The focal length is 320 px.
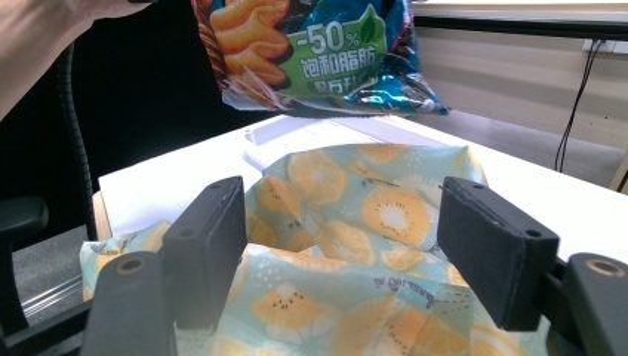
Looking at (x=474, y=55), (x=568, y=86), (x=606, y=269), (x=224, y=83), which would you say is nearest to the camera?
(x=606, y=269)

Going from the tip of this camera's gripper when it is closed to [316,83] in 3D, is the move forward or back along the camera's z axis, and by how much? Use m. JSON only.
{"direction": "forward", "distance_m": 0.047}

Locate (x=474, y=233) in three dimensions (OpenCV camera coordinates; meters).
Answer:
(0.044, 0.015, 0.087)

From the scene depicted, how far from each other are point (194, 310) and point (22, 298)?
5.391 ft

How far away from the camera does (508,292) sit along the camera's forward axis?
7.4 centimetres

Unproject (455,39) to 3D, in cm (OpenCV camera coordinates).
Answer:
(65.1, -63.3, 146.7)

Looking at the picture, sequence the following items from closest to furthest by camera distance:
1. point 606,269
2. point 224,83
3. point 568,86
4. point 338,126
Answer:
point 606,269 → point 224,83 → point 338,126 → point 568,86

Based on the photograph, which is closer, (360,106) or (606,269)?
(606,269)

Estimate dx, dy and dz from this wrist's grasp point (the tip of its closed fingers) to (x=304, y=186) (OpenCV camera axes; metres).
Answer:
(-0.016, 0.000, 0.140)

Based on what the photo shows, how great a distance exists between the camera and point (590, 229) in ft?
1.166

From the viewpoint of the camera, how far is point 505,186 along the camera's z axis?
17.06 inches

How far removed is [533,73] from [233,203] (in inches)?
61.49

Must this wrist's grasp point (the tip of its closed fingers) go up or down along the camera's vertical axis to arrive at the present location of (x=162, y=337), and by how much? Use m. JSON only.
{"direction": "down", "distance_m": 0.017}

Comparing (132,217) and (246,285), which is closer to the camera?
(246,285)

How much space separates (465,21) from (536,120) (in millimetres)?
587

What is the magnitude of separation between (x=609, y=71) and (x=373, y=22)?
1433 millimetres

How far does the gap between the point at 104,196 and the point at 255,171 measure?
0.807 ft

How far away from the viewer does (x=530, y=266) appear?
0.233 feet

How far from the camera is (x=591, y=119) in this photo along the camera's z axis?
3.984ft

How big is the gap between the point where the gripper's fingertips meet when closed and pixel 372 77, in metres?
0.071

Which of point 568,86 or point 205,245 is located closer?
point 205,245

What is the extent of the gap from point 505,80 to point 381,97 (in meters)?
1.514

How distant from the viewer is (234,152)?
1.959ft

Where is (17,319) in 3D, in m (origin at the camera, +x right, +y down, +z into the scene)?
(-0.424, 0.203, 0.459)

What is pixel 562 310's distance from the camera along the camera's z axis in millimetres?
66

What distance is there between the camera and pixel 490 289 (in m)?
0.080

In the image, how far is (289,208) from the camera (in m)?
0.257
